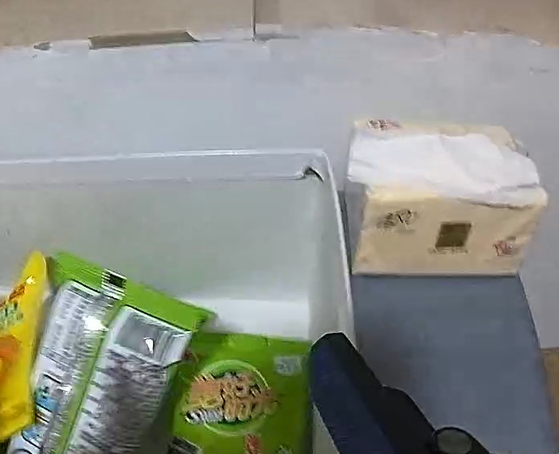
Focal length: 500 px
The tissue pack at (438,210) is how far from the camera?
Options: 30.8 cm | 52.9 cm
30.8 cm
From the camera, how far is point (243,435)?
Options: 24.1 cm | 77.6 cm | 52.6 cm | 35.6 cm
24.1 cm
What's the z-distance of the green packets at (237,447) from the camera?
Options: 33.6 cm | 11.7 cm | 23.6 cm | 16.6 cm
23.6 cm
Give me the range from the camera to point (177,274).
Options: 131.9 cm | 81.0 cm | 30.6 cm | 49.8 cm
30.6 cm
